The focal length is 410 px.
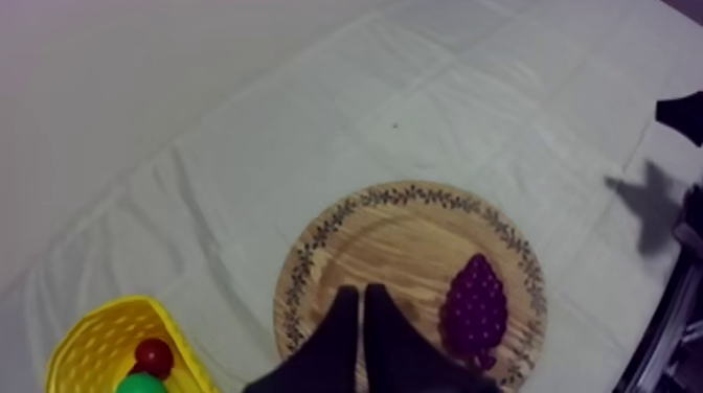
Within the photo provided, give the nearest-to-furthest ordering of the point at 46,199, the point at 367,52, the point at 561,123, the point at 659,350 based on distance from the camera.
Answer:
the point at 659,350
the point at 46,199
the point at 561,123
the point at 367,52

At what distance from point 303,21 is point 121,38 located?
31.9 cm

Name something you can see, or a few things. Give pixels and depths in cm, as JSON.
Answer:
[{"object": "grapes", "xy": [477, 309], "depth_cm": 42.8}]

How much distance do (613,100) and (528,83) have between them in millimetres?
161

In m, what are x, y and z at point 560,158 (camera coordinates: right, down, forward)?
(0.311, -0.062, 0.543)

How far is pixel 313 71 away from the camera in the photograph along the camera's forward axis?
27.75 inches

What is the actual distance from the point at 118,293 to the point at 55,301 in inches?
5.71

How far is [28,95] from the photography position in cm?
39.1

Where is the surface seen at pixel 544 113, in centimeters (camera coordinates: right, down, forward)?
(31.1, -14.0, 58.9)

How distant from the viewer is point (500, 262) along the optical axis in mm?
477

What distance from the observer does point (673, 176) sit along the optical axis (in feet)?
1.61

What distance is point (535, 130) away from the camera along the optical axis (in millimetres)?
577

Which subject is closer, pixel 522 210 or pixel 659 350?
pixel 659 350

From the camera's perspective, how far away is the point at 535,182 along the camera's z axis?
53.3 cm

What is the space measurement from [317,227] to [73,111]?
0.38 metres

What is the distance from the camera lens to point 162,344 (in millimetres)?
429

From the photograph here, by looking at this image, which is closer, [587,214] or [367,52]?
[587,214]

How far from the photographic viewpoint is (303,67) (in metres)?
0.69
